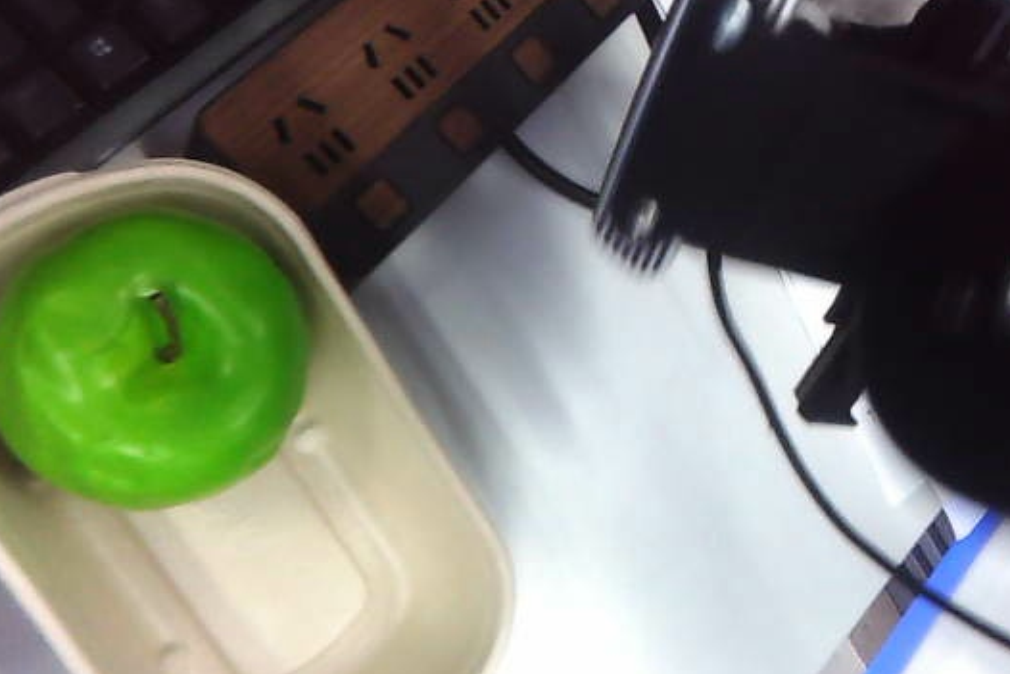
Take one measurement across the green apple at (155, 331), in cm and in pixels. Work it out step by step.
Physical size ≈ 7.5 cm
Edges: (99, 500), (193, 219)
Apparent size = sqrt((193 - 99)^2 + (500 - 219)^2) = 296 px
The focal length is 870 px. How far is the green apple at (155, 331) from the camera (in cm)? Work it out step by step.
Distance = focal length * physical size / apparent size = 870 * 7.5 / 296 = 22.0 cm
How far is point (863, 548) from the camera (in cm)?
42.4
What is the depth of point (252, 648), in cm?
28.1
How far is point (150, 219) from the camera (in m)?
0.222
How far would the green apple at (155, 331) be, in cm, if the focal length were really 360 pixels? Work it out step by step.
Distance = focal length * physical size / apparent size = 360 * 7.5 / 296 = 9.1 cm
